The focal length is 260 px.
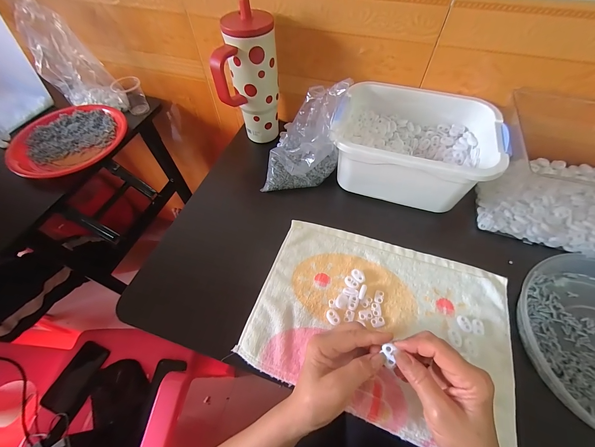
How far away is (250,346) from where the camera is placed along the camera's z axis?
34.0 centimetres

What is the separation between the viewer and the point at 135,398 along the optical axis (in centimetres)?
67.0

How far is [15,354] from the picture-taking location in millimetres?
667

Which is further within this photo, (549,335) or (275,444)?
(549,335)

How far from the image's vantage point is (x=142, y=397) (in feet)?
2.200

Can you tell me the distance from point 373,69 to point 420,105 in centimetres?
10.9

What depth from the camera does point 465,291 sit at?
0.375m

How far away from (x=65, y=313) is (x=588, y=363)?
1718 millimetres

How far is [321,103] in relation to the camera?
0.429 metres

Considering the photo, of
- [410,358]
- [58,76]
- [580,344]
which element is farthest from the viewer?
[58,76]

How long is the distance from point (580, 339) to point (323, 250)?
1.176ft

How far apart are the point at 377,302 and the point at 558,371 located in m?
0.225

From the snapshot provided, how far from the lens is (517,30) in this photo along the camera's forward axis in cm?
36.6

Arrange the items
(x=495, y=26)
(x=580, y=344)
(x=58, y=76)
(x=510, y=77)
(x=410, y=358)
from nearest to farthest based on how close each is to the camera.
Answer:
1. (x=410, y=358)
2. (x=580, y=344)
3. (x=495, y=26)
4. (x=510, y=77)
5. (x=58, y=76)

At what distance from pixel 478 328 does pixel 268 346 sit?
0.919 feet

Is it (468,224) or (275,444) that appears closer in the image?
(275,444)

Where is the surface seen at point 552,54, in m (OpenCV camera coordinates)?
(0.369, -0.244, 0.371)

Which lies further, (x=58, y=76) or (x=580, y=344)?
(x=58, y=76)

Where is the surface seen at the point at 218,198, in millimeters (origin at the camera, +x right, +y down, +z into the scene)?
(-159, -49, 516)

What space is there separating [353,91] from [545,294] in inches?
17.56

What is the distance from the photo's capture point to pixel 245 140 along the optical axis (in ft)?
1.878

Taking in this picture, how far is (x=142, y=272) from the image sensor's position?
0.399 meters

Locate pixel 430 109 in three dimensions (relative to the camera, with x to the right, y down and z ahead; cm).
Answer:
(24.7, -21.1, 47.6)
